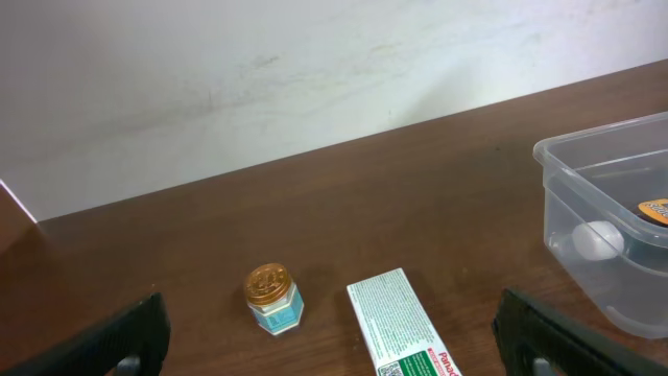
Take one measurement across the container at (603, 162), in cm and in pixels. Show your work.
Actual span ≈ 14.1 cm
Opposite edges: (600, 126), (600, 309)
Apparent span = 309 - 126 = 183 px
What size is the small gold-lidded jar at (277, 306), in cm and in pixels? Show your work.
Actual span ≈ 5.9 cm
Opposite edges: (258, 267), (288, 328)
Apparent span = √((288 - 258)² + (328 - 267)²) = 68 px
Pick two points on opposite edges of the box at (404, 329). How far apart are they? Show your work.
Actual span ≈ 4.7 cm
Opposite edges: (367, 343), (429, 320)
Apparent span = √((429 - 367)² + (343 - 320)²) = 66 px
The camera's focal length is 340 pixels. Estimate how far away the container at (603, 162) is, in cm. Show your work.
Distance = focal length × actual span / apparent span = 340 × 14.1 / 183 = 26.2 cm
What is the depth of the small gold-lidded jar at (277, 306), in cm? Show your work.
Distance = focal length × actual span / apparent span = 340 × 5.9 / 68 = 29.5 cm
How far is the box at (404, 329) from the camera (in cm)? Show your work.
Distance = focal length × actual span / apparent span = 340 × 4.7 / 66 = 24.2 cm
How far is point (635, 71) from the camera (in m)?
0.591
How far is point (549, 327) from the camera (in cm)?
7.2
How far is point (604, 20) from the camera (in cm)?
55.9
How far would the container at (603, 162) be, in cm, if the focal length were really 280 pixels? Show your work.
Distance = focal length × actual span / apparent span = 280 × 14.1 / 183 = 21.6 cm
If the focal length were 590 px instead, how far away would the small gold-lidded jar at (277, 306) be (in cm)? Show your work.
Distance = focal length × actual span / apparent span = 590 × 5.9 / 68 = 51.2 cm
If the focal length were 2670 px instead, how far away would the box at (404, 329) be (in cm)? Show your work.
Distance = focal length × actual span / apparent span = 2670 × 4.7 / 66 = 190.1 cm
